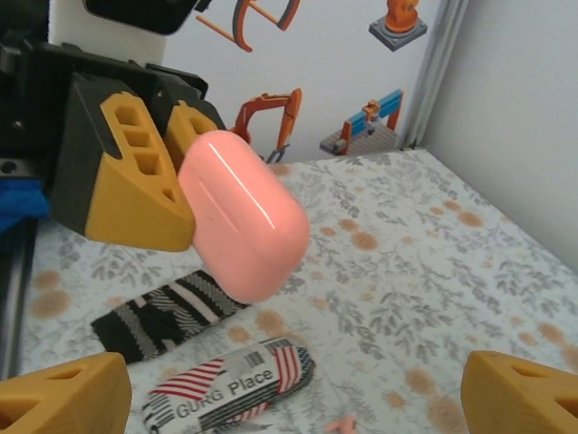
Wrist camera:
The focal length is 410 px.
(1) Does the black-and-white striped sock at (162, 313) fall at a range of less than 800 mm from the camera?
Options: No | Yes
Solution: Yes
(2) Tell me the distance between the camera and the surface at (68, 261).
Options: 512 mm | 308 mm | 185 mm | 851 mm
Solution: 512 mm
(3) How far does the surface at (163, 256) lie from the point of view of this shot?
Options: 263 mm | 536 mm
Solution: 536 mm
